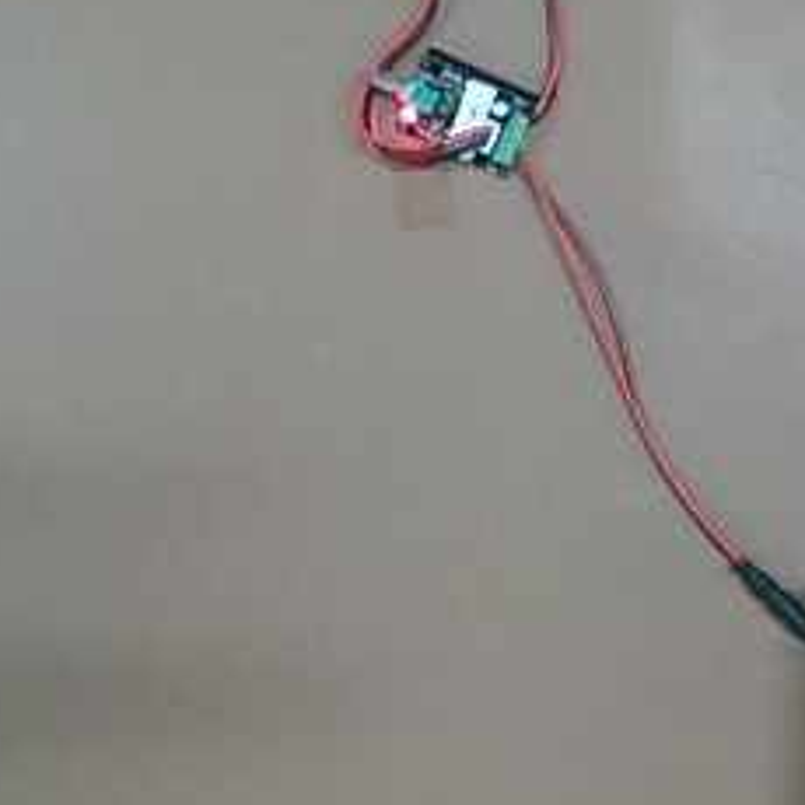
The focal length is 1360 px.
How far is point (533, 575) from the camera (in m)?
0.572
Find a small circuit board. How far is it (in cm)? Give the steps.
Pixel: (453, 96)
Opposite edges: (402, 84), (524, 138)
Apparent size = sqrt((524 - 402)^2 + (138 - 84)^2) = 133 px
True size ≈ 5.2 cm
Depth = focal length * true size / apparent size = 1360 * 5.2 / 133 = 53.2 cm
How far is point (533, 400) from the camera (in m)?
0.562
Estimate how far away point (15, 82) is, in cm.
53.6
